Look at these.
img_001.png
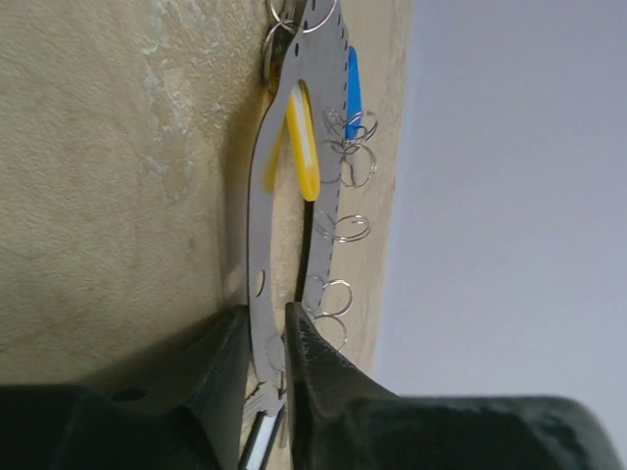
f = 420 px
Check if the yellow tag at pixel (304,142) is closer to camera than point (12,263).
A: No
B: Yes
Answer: A
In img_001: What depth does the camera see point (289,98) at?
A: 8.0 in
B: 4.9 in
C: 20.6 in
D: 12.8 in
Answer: B
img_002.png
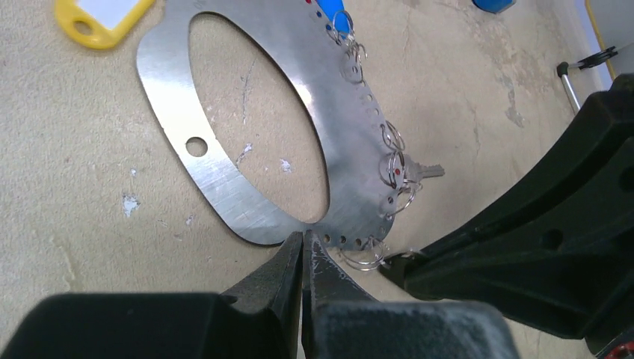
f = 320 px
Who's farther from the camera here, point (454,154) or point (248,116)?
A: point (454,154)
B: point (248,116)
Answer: A
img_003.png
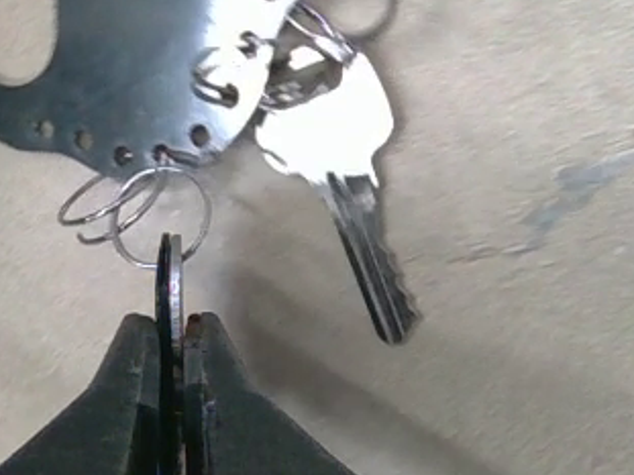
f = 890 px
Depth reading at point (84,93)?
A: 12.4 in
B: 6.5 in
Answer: B
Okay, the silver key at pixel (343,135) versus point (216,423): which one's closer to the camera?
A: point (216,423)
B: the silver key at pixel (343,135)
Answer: A
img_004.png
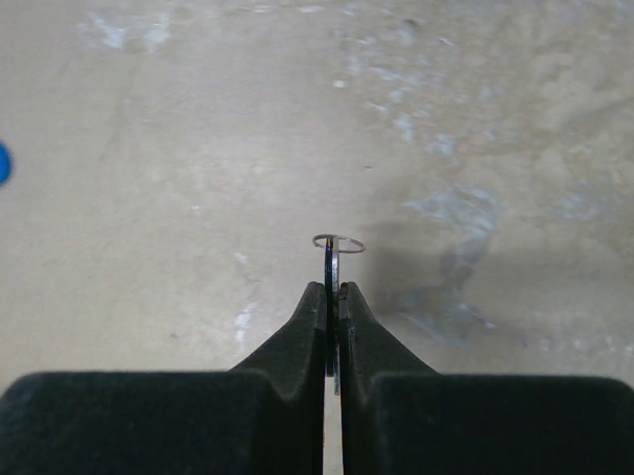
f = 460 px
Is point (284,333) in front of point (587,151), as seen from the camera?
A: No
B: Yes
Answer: B
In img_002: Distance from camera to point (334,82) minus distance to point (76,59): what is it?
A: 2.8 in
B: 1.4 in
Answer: A
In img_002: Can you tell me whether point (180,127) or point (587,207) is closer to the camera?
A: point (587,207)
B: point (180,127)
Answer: A
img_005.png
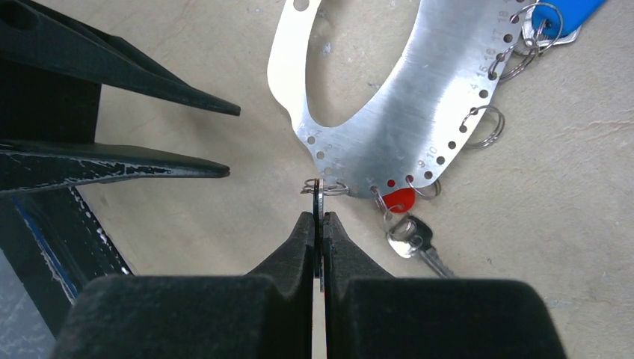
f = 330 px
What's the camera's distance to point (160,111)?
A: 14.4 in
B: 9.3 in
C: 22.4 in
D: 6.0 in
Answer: B
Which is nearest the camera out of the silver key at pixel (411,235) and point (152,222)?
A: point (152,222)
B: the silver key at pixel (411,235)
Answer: B
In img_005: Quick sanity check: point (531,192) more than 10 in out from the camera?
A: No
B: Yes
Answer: A
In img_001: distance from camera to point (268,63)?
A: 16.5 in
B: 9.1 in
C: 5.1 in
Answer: C
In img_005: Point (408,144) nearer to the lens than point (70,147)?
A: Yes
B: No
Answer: B
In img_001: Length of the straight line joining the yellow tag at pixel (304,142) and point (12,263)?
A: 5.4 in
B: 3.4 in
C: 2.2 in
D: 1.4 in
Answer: B
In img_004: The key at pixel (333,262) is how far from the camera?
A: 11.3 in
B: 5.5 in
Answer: B
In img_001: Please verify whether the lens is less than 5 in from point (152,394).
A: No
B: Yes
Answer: B
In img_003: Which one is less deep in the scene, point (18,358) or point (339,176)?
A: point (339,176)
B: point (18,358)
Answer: A
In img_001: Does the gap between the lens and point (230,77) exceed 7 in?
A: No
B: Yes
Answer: A
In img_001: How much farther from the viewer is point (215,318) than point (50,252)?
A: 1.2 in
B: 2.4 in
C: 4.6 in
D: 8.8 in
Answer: B
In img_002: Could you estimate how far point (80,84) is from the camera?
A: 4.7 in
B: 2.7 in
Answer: A
